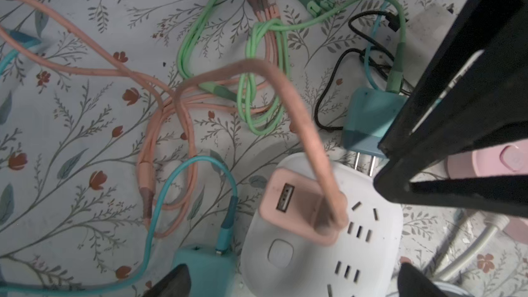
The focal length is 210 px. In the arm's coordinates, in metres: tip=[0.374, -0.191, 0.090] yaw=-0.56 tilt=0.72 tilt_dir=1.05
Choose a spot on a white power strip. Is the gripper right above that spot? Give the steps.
White power strip: pixel (327, 285)
Where the gripper would land: (293, 257)
Error right in the image ≈ 0.022 m
Error up in the image ≈ -0.016 m
Image right, in the arm's axes = (cos(yaw), sin(yaw)) = (cos(-0.56), sin(-0.56)) = (0.847, -0.531)
Image up, in the arm's axes = (-sin(yaw), cos(yaw)) = (0.531, 0.847)
Move = error right * image right + error up * image up = 0.022 * (0.847, -0.531) + (-0.016) * (0.531, 0.847) = (0.010, -0.025) m
New position = tip + move = (0.374, -0.191) + (0.010, -0.025) = (0.384, -0.216) m
Distance to move = sqrt(0.010^2 + (-0.025)^2) = 0.027 m
Lined up (within 0.02 m)? 0.027 >= 0.02, so no
